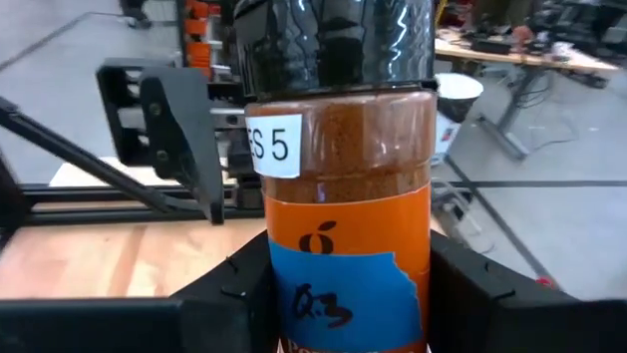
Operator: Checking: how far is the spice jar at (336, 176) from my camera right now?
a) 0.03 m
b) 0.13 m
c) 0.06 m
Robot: c
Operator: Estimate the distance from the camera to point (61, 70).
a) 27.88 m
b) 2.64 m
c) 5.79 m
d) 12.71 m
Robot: b
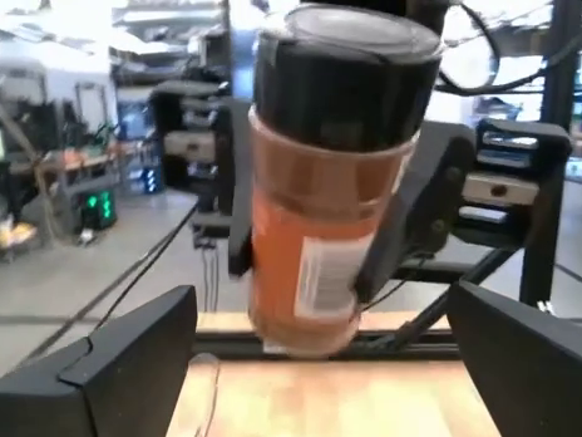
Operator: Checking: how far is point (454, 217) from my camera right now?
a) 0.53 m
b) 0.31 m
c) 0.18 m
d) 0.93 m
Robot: c
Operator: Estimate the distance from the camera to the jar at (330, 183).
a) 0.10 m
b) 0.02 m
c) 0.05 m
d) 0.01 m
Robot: a
